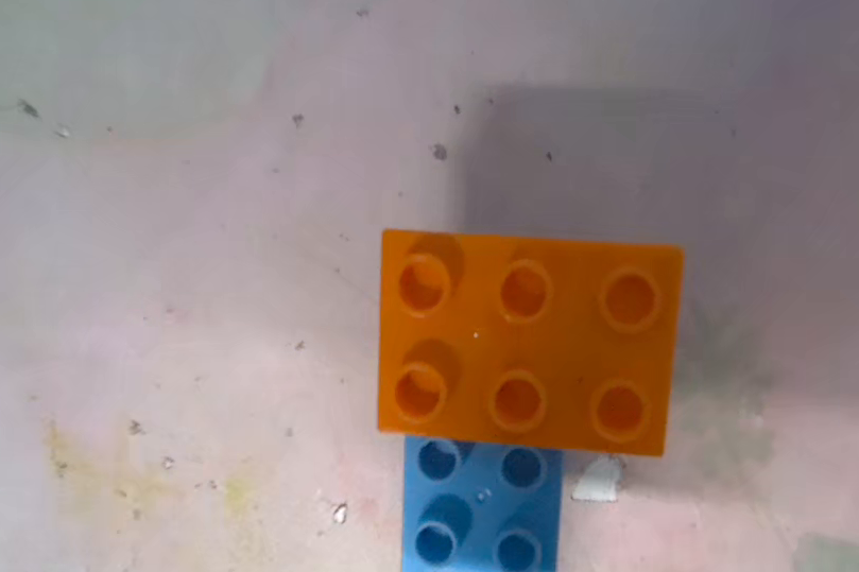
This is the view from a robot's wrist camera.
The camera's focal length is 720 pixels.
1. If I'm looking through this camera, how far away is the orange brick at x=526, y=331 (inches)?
approximately 4.5 in
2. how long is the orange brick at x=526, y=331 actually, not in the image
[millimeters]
approximately 47 mm
